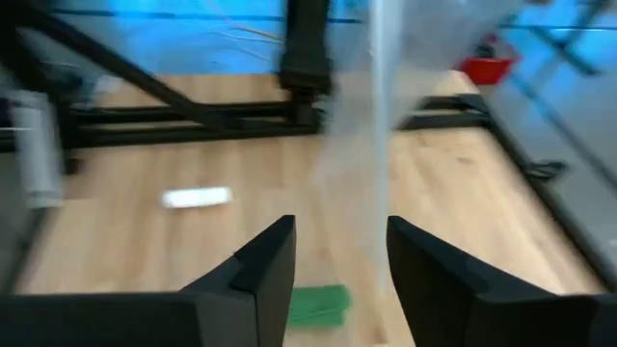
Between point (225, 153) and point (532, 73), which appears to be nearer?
point (225, 153)

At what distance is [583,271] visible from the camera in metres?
0.434

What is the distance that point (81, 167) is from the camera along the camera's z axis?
1.509ft

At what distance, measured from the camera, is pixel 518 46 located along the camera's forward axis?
2.728 m

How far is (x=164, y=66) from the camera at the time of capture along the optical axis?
1.953 m

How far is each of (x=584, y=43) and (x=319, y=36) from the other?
11.792 ft

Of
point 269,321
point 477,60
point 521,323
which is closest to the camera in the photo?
point 521,323

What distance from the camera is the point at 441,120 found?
0.596 m

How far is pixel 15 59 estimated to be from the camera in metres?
0.365

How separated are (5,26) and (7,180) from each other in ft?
0.724

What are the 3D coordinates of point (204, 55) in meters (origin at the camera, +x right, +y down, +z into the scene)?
(-0.727, -0.792, 2.066)

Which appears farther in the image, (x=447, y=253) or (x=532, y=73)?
(x=532, y=73)

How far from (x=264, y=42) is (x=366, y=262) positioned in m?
2.156

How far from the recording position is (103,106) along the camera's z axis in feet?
1.759

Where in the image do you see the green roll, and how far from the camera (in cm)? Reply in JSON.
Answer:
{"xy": [318, 306], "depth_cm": 34.7}

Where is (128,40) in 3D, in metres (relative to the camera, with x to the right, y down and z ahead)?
(-1.260, -0.914, 2.100)

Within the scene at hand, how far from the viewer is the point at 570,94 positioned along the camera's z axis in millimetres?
2307

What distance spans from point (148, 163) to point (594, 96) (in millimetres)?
3034
